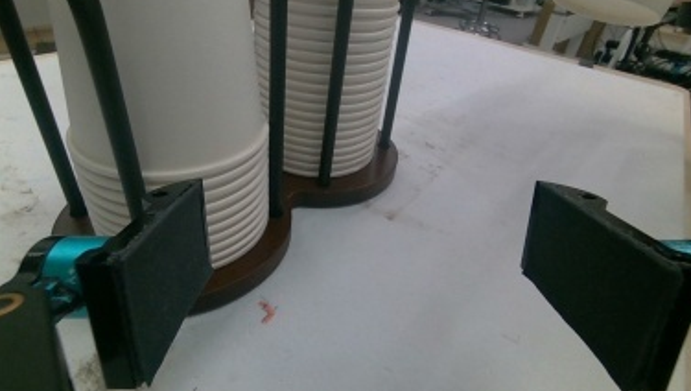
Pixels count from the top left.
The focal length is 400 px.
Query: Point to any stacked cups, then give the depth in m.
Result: (168, 115), 0.125 m
